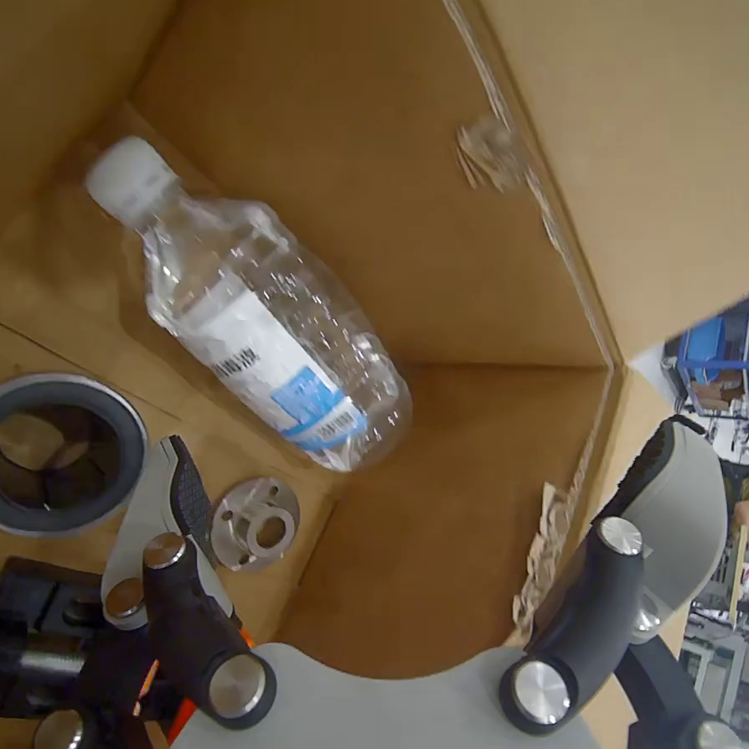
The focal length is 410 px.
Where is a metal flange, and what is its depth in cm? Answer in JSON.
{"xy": [255, 524], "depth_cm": 23.7}
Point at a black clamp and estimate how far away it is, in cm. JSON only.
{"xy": [21, 627], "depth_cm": 16.3}
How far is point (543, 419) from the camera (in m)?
0.211
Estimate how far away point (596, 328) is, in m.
0.199
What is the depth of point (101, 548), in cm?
19.8
